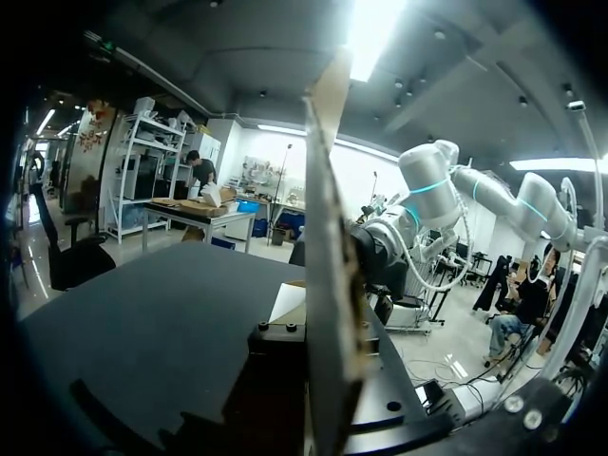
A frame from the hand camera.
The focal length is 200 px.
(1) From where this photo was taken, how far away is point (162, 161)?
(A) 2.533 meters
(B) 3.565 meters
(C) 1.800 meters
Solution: (A)
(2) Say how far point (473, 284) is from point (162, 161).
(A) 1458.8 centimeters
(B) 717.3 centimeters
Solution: (B)
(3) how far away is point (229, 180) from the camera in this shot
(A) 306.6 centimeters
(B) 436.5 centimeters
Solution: (B)
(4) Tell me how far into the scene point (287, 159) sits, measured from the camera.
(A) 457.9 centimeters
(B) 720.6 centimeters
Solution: (A)
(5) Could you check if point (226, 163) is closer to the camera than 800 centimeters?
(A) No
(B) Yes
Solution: (B)
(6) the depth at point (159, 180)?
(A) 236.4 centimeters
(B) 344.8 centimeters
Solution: (A)
